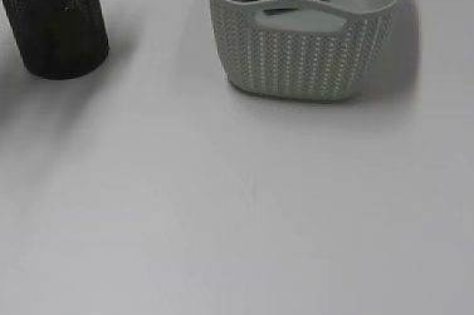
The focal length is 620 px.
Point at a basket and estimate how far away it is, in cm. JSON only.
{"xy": [309, 49], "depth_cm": 46.4}
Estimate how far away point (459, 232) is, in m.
0.426
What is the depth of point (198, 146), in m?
0.486
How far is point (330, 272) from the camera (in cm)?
40.9
